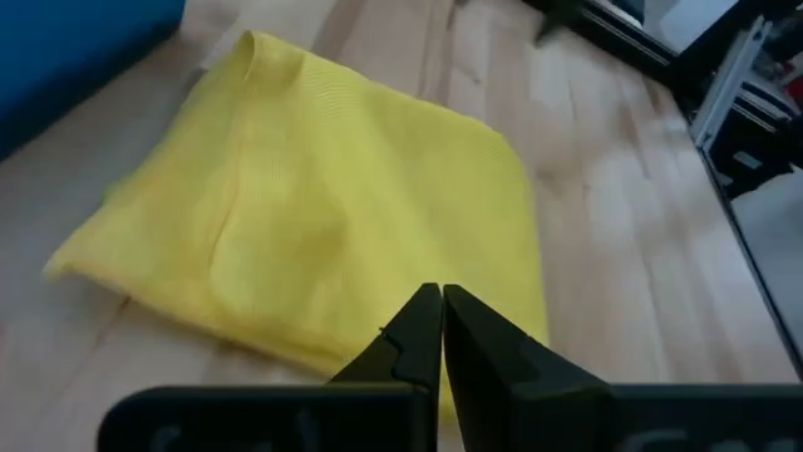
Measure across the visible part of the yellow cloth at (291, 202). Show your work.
True size ~ 19.6 cm
Opposite edges: (153, 152), (540, 294)
Size in pixels = sqrt((540 - 153)**2 + (294 - 152)**2) = 412 px
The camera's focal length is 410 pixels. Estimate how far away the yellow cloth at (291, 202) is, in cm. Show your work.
Depth = focal length * true size / size in pixels = 410 * 19.6 / 412 = 19.5 cm
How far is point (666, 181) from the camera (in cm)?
37.3
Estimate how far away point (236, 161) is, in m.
0.182
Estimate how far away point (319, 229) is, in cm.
18.2
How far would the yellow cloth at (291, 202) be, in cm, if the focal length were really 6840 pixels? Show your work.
Depth = focal length * true size / size in pixels = 6840 * 19.6 / 412 = 325.4 cm
